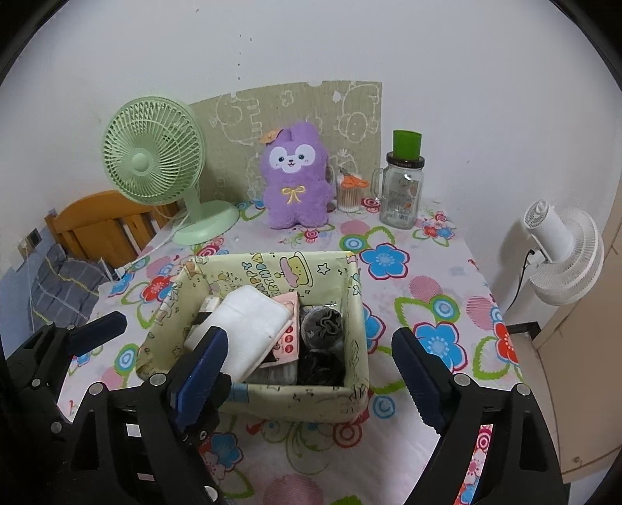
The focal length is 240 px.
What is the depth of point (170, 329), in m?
0.209
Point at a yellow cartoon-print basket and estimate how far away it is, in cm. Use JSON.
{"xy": [272, 260], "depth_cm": 26.1}
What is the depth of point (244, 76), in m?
0.384
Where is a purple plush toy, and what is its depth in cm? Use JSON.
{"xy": [296, 183], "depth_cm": 42.8}
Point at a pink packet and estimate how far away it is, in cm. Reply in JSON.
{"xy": [290, 338], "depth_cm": 21.4}
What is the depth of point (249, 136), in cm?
48.4
